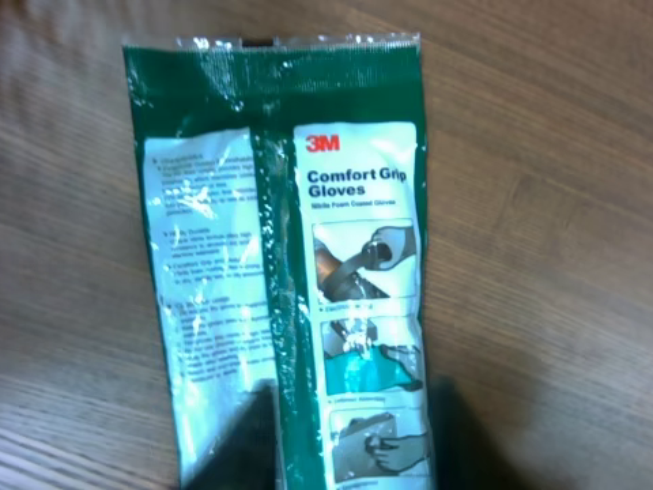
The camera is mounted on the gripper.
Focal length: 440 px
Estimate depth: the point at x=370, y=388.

22.0 centimetres

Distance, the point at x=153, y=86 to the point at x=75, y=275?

9.8 centimetres

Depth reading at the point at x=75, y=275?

22.4 centimetres

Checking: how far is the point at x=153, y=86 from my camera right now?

21.5 centimetres

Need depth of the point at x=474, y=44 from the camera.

23.2 centimetres

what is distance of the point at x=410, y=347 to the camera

21.7 centimetres

